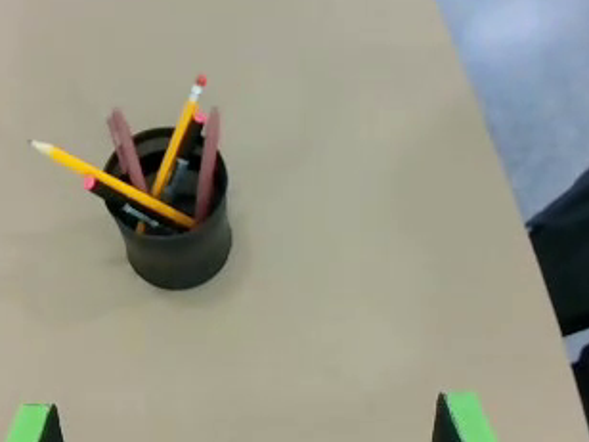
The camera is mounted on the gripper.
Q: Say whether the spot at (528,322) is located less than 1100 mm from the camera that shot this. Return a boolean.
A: True
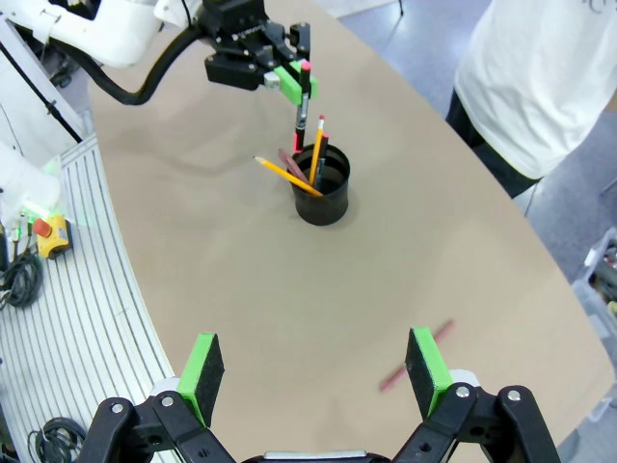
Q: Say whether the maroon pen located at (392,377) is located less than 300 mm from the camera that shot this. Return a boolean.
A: False
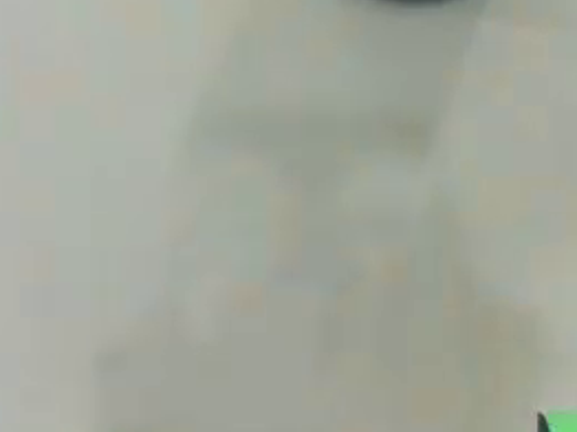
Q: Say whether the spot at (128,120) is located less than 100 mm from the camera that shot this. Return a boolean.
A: False
